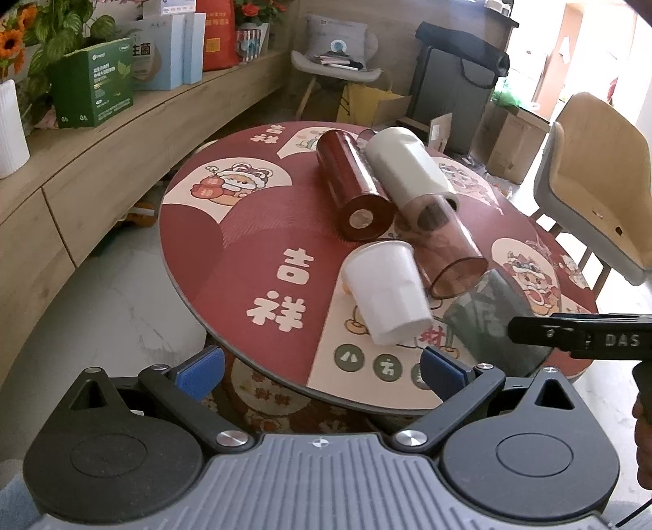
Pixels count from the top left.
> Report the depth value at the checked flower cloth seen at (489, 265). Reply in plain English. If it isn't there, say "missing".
missing
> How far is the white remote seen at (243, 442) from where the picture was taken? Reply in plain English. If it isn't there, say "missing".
missing
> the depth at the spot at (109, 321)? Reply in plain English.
From the viewpoint of this photo, the spot at (109, 321) is 67.2 centimeters away.
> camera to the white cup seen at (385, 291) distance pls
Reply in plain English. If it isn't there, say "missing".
By my estimate, the white cup seen at (385, 291) is 21.9 centimeters from the camera.
